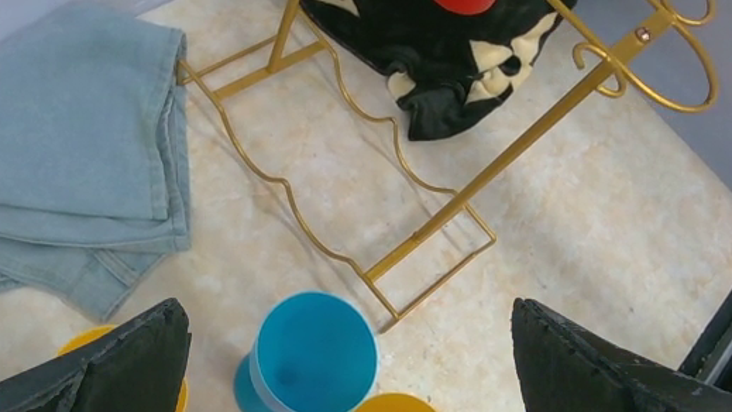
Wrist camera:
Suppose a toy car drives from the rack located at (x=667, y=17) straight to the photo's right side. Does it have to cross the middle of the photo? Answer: No
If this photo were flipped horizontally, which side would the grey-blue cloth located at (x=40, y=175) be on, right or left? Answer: Right
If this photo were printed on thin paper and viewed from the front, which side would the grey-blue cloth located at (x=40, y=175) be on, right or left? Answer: Left
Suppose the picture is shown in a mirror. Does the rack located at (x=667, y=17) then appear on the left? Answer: Yes
